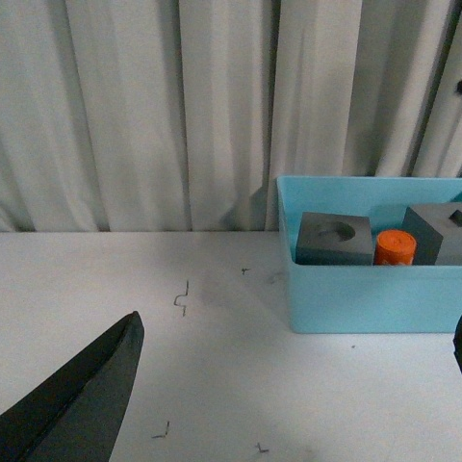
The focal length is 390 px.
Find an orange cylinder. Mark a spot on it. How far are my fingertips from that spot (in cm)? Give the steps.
Where the fingertips would meet: at (289, 317), depth ≈ 10.2 cm
Orange cylinder: at (396, 245), depth ≈ 45.1 cm
Forward = object depth - fingertip depth = 45.1 - 10.2 = 34.9 cm
Right of the fingertips ≈ 15.6 cm
Down from the fingertips ≈ -1.1 cm
Distance = sqrt(forward^2 + right^2 + down^2) = sqrt(34.9^2 + 15.6^2 + (-1.1)^2) = 38.2 cm
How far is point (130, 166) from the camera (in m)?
0.56
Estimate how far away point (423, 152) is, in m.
0.58
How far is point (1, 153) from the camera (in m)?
0.55
